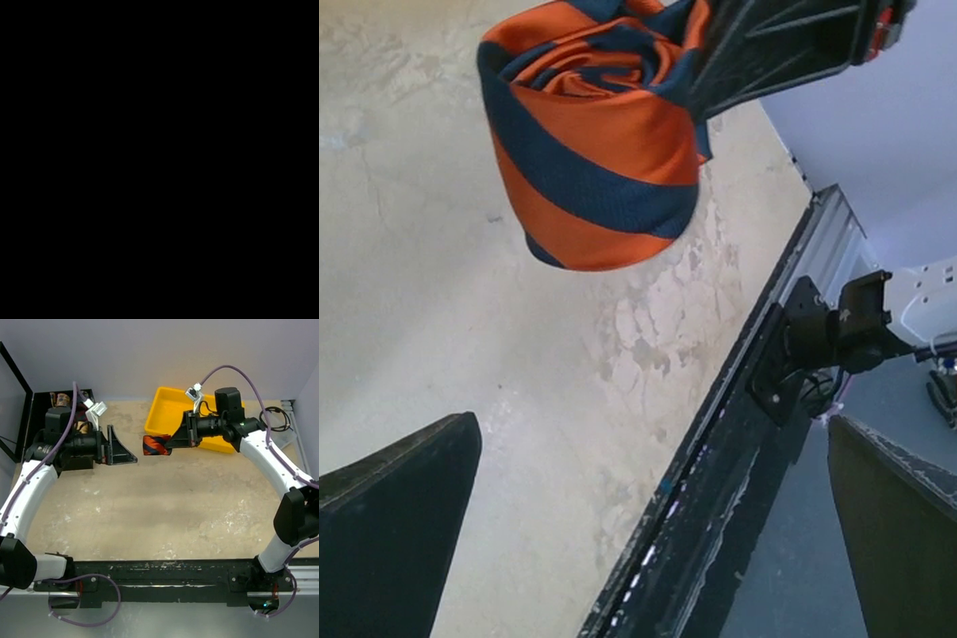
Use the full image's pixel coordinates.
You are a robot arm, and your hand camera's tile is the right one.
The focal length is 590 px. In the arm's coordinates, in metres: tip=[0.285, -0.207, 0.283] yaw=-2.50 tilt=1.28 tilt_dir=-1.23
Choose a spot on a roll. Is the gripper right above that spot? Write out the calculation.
Roll: at (592, 128)
Spot straight below the gripper: (334, 472)
Gap right in the image ≈ -0.023 m, ignoring height (the point only appears right of the landing spot because of the viewpoint)
Gap up in the image ≈ 0.076 m
Image right, in the arm's axes = (cos(yaw), sin(yaw)) = (cos(-2.50), sin(-2.50)) = (-0.801, -0.598)
Image up, in the arm's axes = (-sin(yaw), cos(yaw)) = (0.598, -0.801)
Move = gap right · image right + gap up · image up = -0.023 · (-0.801, -0.598) + 0.076 · (0.598, -0.801) = (0.064, -0.047) m
New position = tip + move = (0.285, -0.207) + (0.064, -0.047) = (0.349, -0.254) m
Distance to move = √(0.064² + (-0.047)²) = 0.079 m
Lined up (within 0.02 m)? 0.079 ≥ 0.02, so no
